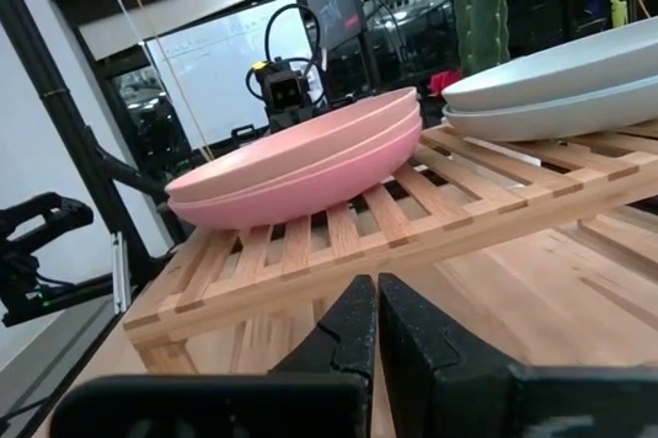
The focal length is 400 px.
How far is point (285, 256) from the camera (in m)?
0.21
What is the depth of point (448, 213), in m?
0.20
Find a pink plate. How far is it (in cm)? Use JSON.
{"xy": [240, 174], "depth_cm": 21.7}
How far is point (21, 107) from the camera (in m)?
2.22
